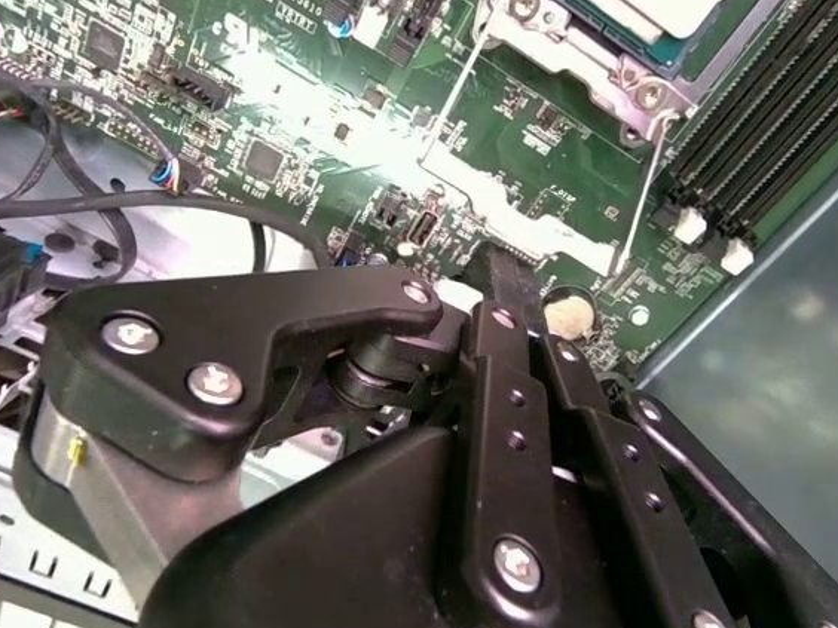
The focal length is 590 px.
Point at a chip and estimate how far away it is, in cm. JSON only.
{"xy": [103, 48], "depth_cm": 18.8}
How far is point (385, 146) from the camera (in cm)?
19.9
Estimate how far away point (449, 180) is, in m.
0.20
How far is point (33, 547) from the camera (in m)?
0.20
